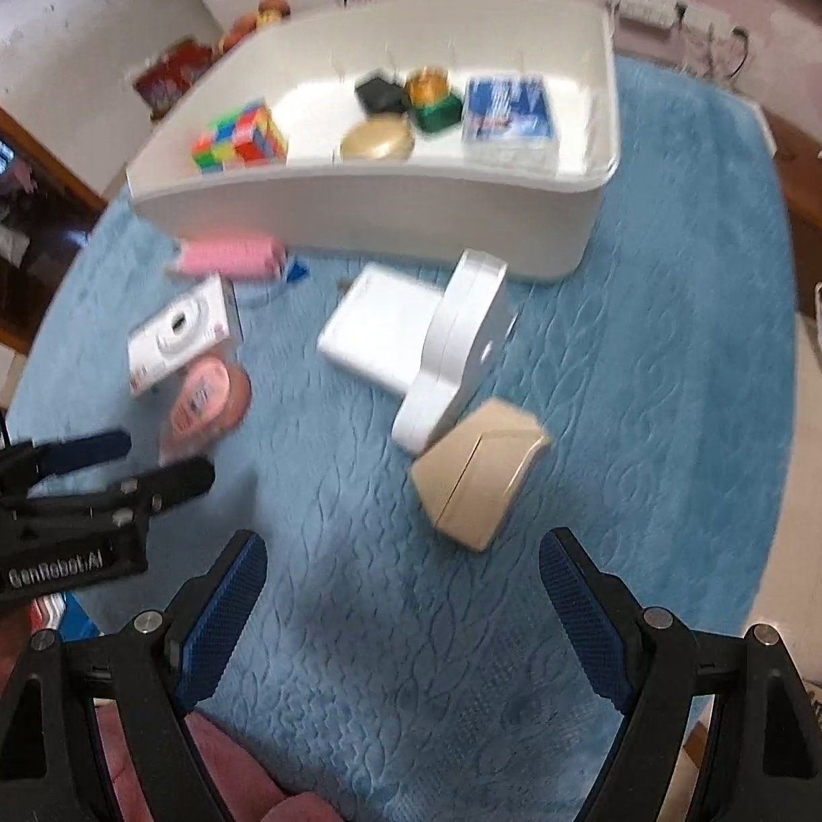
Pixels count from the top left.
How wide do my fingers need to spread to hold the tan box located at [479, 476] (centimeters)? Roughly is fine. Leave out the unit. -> 4
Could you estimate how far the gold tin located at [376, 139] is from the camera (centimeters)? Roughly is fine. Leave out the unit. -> 24
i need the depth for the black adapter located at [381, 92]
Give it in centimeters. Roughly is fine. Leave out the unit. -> 25
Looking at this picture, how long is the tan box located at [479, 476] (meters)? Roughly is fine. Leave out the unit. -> 0.06
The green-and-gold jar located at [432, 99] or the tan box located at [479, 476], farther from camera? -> green-and-gold jar
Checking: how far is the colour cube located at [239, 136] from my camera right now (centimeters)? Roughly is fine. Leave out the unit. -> 23
